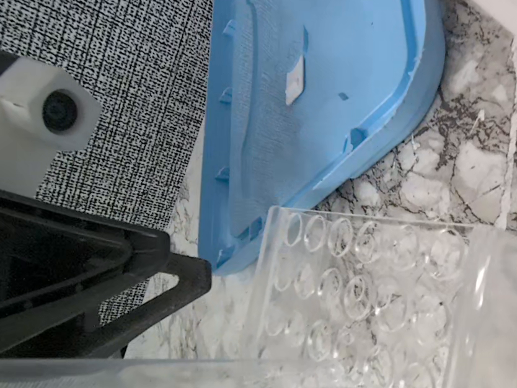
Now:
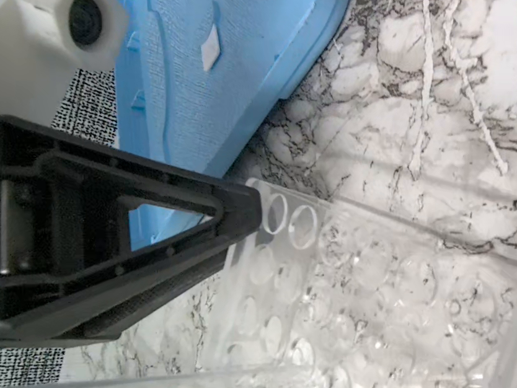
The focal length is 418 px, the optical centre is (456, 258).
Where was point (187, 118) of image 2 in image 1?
[264, 142]
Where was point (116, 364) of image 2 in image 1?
[178, 345]
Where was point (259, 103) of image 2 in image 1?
[328, 182]
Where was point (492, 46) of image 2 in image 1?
out of view
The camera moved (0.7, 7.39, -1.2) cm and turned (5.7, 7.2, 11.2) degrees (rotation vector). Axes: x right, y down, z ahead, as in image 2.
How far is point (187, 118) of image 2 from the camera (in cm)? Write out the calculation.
Same point in image 1: (264, 142)
Lens distortion: small, but non-square pixels can throw off triangulation
Estimated depth ≈ 28.6 cm
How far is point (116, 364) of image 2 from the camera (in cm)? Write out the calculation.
Same point in image 1: (178, 345)
Lens distortion: small, but non-square pixels can throw off triangulation
Estimated depth ≈ 32.3 cm
